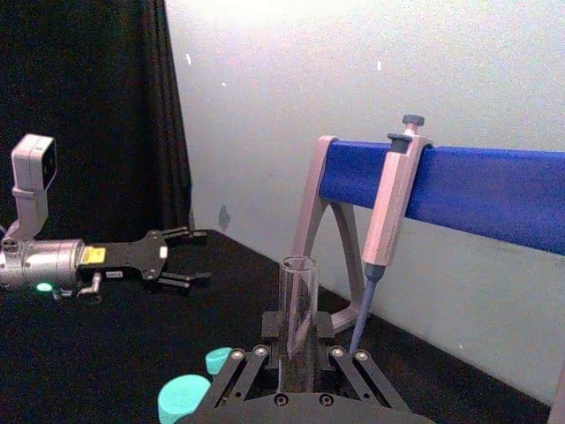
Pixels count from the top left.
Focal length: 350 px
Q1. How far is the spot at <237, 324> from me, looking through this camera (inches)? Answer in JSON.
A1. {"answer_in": 20}

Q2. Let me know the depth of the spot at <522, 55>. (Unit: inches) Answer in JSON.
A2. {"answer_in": 13}

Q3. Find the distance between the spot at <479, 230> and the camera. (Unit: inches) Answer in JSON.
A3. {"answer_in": 11}

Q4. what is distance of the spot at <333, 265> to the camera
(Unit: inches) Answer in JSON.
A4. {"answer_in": 24}

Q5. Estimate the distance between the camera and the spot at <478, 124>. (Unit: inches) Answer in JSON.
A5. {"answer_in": 15}

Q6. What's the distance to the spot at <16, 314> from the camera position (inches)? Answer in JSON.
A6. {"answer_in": 22}

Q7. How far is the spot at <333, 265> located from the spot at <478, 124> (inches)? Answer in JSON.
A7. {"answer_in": 13}

